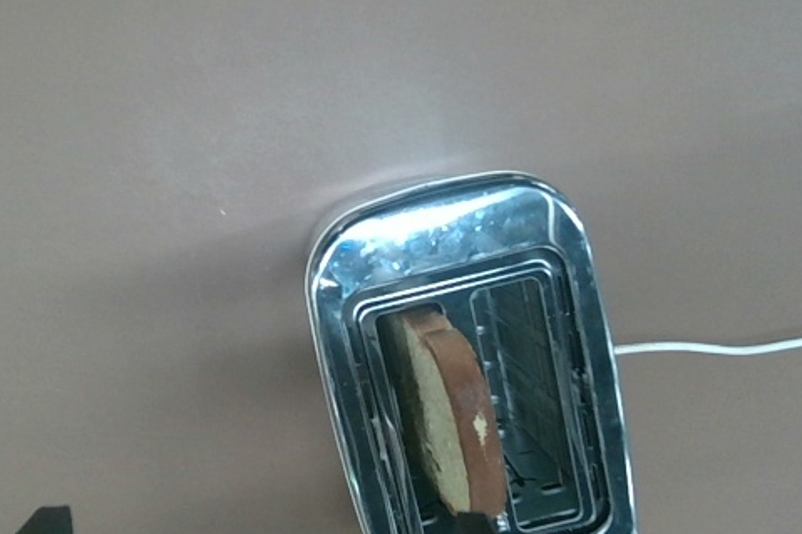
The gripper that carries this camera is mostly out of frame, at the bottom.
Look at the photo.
In its own frame, the gripper should go toward the toaster located at 444,228 by 79 millimetres to the right and 71 millimetres up.
The horizontal offset in the image from the tool tip to the bread located at 449,427 is 76 millimetres to the right.
The estimated depth of the bread located at 449,427 from the camera is 307 millimetres.
The camera sees the toaster located at 444,228 at a depth of 331 millimetres.
